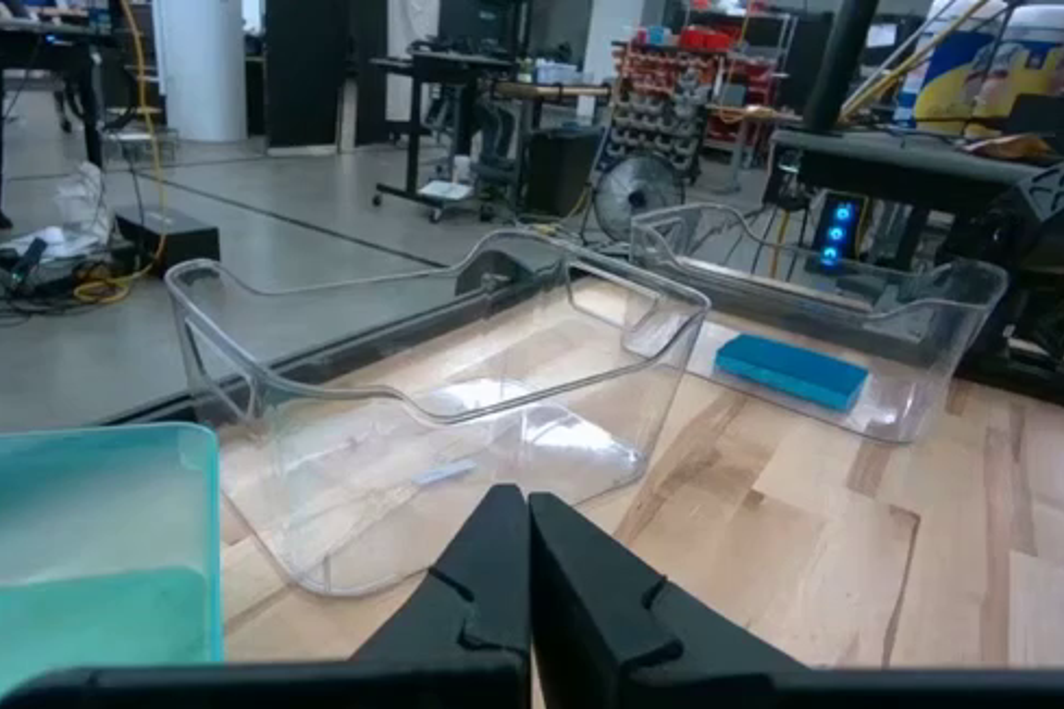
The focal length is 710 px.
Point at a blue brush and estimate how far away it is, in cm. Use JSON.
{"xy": [780, 366], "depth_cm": 53.4}
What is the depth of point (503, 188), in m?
3.303
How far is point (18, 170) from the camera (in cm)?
339.5
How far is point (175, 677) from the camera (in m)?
0.035
